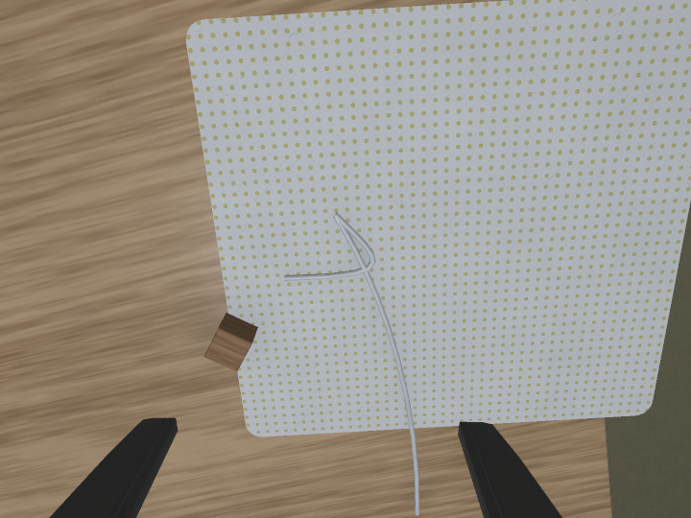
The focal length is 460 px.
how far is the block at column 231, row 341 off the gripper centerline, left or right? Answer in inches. Roughly 3.1 inches left for the block at column 231, row 341.
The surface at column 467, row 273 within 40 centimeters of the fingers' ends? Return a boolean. true
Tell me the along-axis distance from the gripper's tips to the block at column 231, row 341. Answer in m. 0.210 meters in the pointing direction.
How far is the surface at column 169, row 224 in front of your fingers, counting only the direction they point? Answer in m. About 0.242 meters.
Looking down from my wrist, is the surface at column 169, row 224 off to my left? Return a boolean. true
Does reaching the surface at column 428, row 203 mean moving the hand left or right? For the surface at column 428, row 203, it's right.
